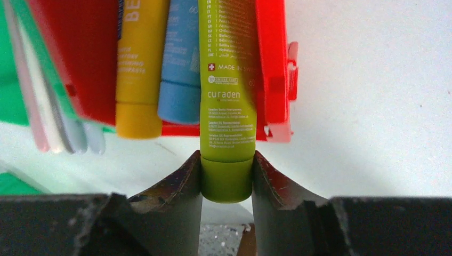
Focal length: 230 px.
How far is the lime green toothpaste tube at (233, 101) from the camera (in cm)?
11.7
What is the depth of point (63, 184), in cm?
32.7
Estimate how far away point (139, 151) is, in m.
0.246
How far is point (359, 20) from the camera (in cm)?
13.7
